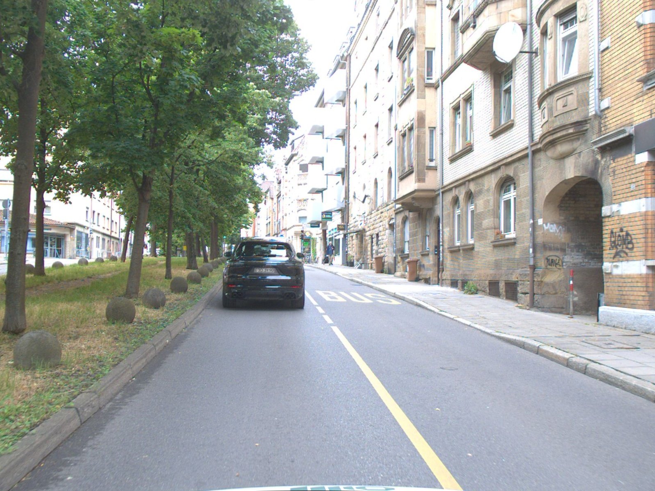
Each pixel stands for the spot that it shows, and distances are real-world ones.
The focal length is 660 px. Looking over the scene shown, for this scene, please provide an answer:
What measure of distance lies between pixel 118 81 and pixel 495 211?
11.3 m

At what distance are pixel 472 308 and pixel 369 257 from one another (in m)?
25.3

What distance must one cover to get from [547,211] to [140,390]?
12349 millimetres

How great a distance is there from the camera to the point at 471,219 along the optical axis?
895 inches

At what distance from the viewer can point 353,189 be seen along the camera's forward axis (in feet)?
161

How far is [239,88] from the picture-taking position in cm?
1692

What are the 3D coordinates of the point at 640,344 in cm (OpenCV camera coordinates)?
(487, 146, 1044)

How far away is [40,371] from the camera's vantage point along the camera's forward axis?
22.1 ft

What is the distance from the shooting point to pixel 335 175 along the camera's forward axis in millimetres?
54786

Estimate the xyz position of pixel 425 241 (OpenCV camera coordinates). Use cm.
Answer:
(420, -17, 2838)

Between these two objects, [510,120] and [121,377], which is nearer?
[121,377]

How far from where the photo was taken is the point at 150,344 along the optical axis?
8.95 m

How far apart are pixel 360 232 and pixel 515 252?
26874 mm

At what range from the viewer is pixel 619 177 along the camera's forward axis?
13.0 meters

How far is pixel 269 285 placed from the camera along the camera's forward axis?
14.8 m

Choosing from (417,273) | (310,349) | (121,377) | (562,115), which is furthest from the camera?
(417,273)

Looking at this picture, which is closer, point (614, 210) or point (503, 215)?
point (614, 210)

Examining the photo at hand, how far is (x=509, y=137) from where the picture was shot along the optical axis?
61.5 feet

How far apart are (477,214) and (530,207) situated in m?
4.11

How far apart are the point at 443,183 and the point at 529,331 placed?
13.4 meters

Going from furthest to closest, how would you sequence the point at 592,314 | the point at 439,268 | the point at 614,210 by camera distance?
1. the point at 439,268
2. the point at 592,314
3. the point at 614,210

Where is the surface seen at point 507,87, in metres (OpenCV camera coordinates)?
(5.34, -4.48, 19.73)

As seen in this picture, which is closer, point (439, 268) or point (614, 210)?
point (614, 210)
